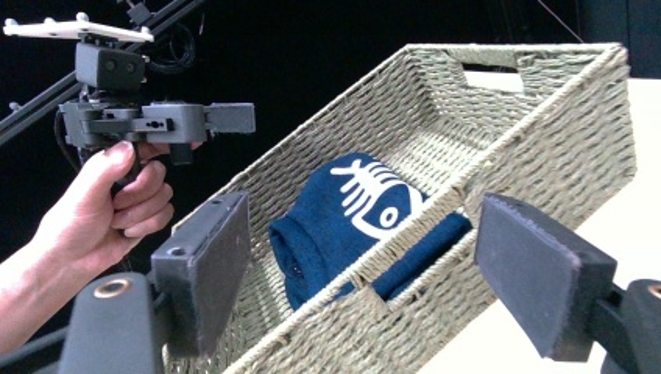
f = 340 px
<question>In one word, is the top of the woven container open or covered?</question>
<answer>Open</answer>
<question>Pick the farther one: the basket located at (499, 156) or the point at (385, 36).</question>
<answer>The point at (385, 36)</answer>
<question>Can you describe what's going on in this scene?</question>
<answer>A woven basket with cut-out handles sits on a pale surface, holding a dark blue cloth item with a white fish-skeleton design. Dark gripper jaws are at the near edge of the view, and on the left a hand holds another gripper-like device. The background is mostly black.</answer>
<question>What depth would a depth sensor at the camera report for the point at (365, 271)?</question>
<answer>20.6 cm</answer>
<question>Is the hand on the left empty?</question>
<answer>No, it's holding a device.</answer>
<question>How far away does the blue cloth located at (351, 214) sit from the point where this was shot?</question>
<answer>35.7 cm</answer>
